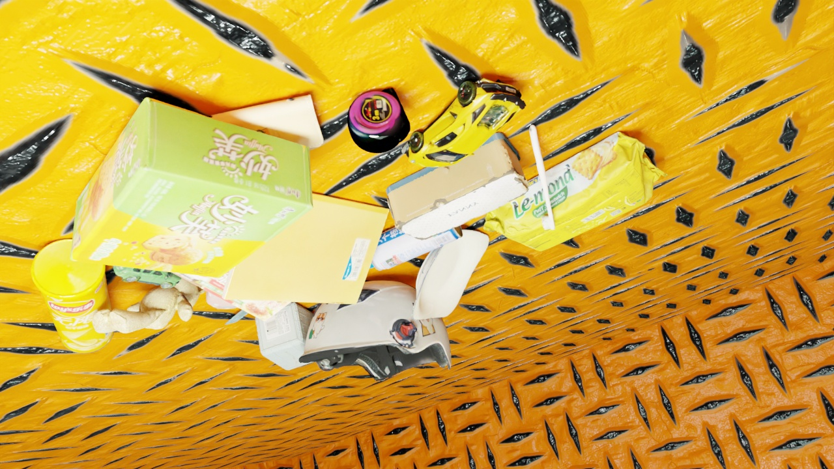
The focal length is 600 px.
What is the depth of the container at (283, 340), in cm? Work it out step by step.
Opposite edges: (289, 303), (289, 370)
Real size ≈ 12.0 cm
Size in pixels = 370 - 303 = 67 px
Distance from the camera = focal length × real size / size in pixels = 600 × 12.0 / 67 = 107.5 cm
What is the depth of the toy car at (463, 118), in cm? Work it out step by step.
Opposite edges: (417, 164), (506, 83)
Real size ≈ 13.1 cm
Size in pixels = √((506 - 417)² + (164 - 83)²) = 120 px
Distance from the camera = focal length × real size / size in pixels = 600 × 13.1 / 120 = 65.5 cm
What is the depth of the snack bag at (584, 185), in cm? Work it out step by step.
Opposite edges: (484, 230), (643, 144)
Real size ≈ 26.6 cm
Size in pixels = √((643 - 484)² + (230 - 144)²) = 181 px
Distance from the camera = focal length × real size / size in pixels = 600 × 26.6 / 181 = 88.2 cm
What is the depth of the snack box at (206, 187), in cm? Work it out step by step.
Opposite edges: (77, 200), (312, 199)
Real size ≈ 22.8 cm
Size in pixels = √((312 - 77)² + (200 - 199)²) = 235 px
Distance from the camera = focal length × real size / size in pixels = 600 × 22.8 / 235 = 58.2 cm
